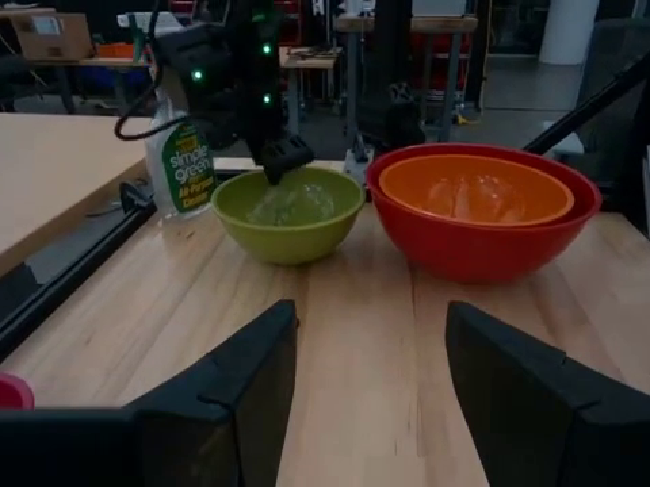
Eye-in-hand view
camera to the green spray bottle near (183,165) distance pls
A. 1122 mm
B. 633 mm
B. 633 mm
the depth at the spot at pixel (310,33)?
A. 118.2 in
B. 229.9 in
A. 118.2 in
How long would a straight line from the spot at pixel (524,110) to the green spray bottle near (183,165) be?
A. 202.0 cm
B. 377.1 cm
B. 377.1 cm
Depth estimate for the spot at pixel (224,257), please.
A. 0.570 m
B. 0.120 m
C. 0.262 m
A. 0.570 m
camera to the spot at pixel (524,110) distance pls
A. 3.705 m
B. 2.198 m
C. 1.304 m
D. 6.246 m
A. 3.705 m
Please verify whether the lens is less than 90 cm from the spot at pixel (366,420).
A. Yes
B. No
A. Yes
